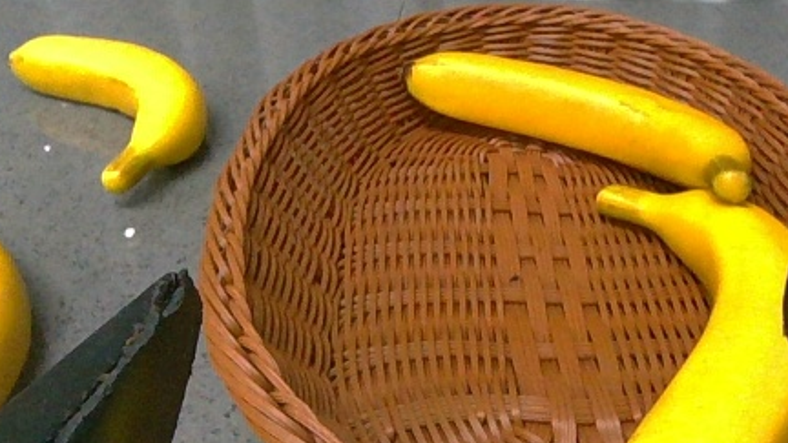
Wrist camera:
1. If the smooth bright-yellow banana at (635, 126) were pushed to the left in the image, would it end up nearer the photo's centre?
Yes
2. Would the smooth bright-yellow banana survive a crop that discards the right half of the image?
No
